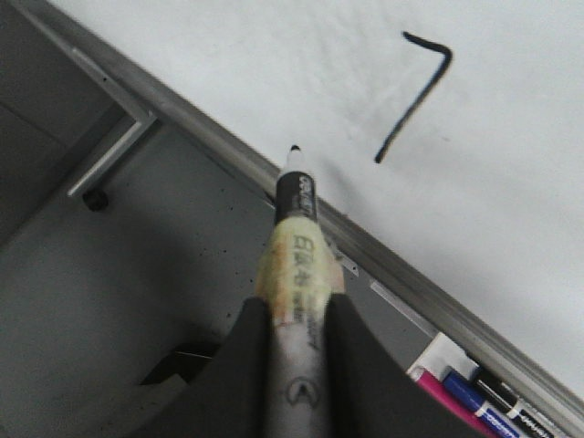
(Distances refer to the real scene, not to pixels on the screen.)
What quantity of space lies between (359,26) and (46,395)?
4.191 feet

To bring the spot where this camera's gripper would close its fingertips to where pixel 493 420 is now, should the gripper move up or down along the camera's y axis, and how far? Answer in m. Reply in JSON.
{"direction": "down", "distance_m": 0.127}

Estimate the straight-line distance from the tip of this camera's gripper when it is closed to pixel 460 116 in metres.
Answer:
0.118

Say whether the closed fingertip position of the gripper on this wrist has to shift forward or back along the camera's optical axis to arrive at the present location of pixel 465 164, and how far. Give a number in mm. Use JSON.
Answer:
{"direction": "forward", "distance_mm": 74}

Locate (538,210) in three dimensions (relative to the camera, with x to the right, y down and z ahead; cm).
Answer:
(9.7, 0.0, 18.0)

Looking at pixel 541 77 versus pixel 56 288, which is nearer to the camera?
pixel 541 77

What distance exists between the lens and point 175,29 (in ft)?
0.872

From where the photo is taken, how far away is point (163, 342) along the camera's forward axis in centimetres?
111.9

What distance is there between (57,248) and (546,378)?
1.328 metres

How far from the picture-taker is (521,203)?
0.600ft

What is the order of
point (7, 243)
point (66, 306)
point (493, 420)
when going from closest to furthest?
1. point (493, 420)
2. point (66, 306)
3. point (7, 243)

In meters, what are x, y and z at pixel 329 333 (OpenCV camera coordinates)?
(0.007, 0.026, 0.095)

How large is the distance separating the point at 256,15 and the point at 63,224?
49.67 inches

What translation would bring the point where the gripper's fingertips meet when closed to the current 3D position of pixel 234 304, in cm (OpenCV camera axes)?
(-15.2, 20.4, 99.5)

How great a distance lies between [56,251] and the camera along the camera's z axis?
4.183ft

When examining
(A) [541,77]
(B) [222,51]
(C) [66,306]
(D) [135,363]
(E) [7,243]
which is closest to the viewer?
(A) [541,77]

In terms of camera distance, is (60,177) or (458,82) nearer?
(458,82)

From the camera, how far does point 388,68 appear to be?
19.5cm

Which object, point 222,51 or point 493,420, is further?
point 493,420

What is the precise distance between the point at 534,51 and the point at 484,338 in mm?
132

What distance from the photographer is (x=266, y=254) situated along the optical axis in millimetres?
132

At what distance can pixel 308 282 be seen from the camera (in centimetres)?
11.4

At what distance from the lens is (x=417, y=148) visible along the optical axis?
0.662 ft

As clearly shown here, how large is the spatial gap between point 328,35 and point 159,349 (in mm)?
1065

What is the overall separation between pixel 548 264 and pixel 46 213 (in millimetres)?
1403

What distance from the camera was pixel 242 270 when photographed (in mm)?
1142

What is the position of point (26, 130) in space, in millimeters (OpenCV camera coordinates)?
(-709, -207, 1190)
